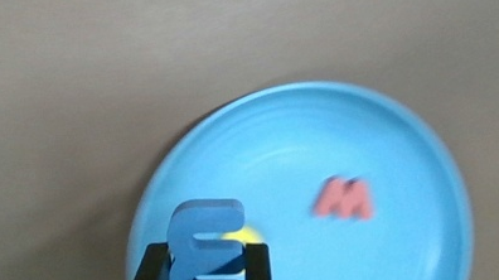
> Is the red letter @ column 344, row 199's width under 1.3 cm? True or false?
False.
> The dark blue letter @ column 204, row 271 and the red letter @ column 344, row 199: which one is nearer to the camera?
The dark blue letter.
